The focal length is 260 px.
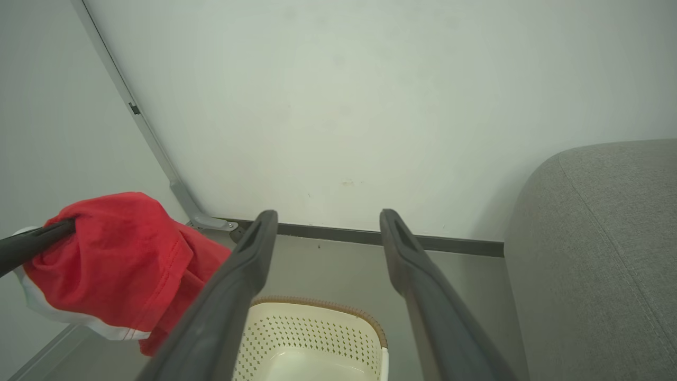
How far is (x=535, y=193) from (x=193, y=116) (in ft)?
2.73

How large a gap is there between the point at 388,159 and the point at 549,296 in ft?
1.30

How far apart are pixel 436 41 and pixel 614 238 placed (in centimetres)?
39.1

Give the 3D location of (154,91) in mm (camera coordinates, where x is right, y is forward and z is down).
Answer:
(-529, 725, -340)

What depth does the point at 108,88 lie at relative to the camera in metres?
0.70

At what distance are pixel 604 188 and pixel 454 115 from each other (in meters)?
0.27

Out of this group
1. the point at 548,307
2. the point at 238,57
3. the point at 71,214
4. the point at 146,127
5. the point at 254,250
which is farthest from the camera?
the point at 146,127

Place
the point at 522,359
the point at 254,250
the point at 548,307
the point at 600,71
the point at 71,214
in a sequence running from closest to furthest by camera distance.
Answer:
the point at 254,250, the point at 71,214, the point at 548,307, the point at 600,71, the point at 522,359

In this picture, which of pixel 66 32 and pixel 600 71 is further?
pixel 66 32

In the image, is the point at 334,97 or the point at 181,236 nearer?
the point at 181,236

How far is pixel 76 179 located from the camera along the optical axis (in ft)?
2.13

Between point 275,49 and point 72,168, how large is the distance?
24.04 inches

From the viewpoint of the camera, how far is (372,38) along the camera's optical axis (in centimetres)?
47.3

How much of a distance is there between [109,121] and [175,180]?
0.25 metres

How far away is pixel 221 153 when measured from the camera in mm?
779

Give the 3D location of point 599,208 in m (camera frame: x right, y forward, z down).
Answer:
(0.299, 0.286, -0.002)

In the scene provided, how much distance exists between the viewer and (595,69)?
385mm

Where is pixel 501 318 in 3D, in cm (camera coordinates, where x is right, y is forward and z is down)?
(33.7, 53.0, 22.6)

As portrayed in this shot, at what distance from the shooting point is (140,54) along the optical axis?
2.192ft

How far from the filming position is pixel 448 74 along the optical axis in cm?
46.6

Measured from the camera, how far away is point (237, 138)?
2.383 ft

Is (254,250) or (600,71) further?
(600,71)

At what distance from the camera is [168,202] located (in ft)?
2.85
